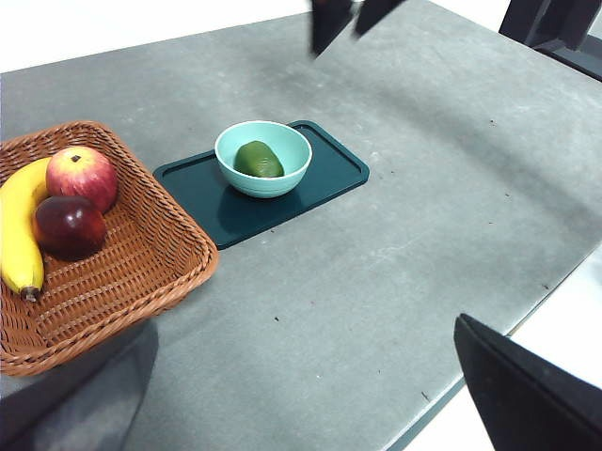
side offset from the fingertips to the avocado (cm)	6 to the left
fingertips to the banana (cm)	40
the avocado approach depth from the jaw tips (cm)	42
